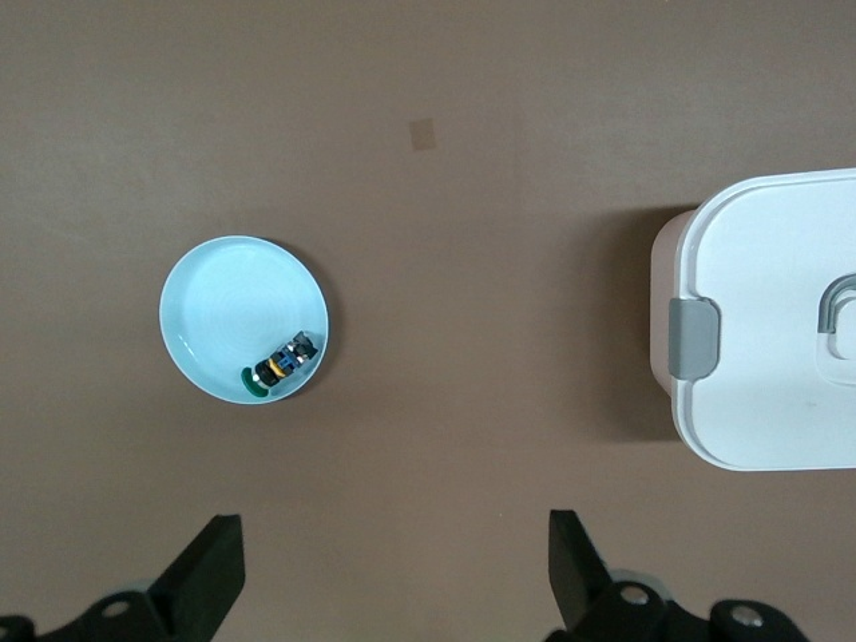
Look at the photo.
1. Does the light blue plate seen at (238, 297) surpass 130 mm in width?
Yep.
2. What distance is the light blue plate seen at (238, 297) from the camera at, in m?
0.566
